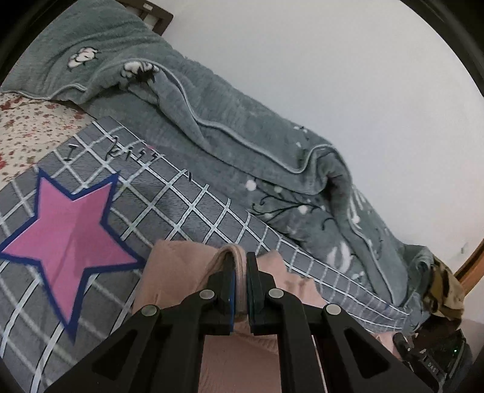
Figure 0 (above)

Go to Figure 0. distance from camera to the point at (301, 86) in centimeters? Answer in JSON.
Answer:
{"estimate_cm": 55.6}
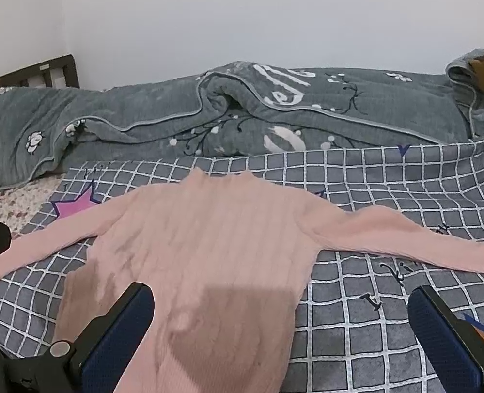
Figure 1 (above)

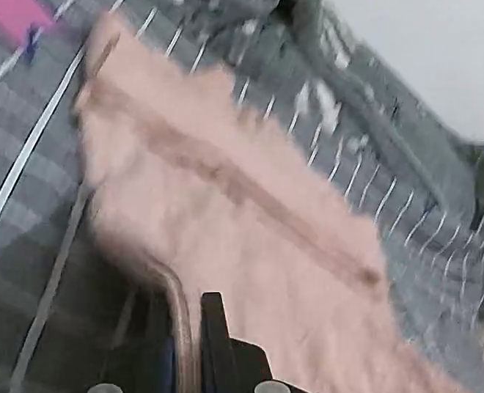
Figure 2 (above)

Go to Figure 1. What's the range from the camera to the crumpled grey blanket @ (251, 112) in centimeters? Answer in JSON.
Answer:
{"estimate_cm": 68.5}
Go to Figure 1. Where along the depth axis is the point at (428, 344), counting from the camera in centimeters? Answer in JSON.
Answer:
{"estimate_cm": 7.6}
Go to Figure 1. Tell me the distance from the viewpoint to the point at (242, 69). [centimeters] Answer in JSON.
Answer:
{"estimate_cm": 72.7}
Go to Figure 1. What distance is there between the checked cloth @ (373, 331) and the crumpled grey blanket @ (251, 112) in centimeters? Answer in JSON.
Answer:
{"estimate_cm": 54.5}
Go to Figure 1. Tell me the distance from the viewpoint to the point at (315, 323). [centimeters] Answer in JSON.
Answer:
{"estimate_cm": 30.7}
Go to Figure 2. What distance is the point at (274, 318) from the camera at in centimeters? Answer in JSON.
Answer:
{"estimate_cm": 29.4}
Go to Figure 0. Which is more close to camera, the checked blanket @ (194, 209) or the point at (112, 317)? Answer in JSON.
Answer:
{"estimate": "point at (112, 317)"}
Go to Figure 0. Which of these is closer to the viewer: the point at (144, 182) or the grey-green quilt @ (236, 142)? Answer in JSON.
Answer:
{"estimate": "point at (144, 182)"}
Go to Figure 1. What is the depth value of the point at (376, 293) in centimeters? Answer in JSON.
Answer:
{"estimate_cm": 32.2}
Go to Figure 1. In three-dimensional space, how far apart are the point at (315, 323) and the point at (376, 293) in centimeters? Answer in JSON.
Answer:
{"estimate_cm": 8.5}
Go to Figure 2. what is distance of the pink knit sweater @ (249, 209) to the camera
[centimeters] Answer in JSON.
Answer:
{"estimate_cm": 36.9}
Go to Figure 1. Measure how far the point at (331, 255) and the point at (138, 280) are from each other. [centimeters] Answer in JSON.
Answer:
{"estimate_cm": 27.4}
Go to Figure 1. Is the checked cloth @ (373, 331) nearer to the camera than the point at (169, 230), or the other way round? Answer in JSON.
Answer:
{"estimate": "checked cloth @ (373, 331)"}
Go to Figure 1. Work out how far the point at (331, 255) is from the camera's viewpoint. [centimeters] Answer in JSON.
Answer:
{"estimate_cm": 40.9}
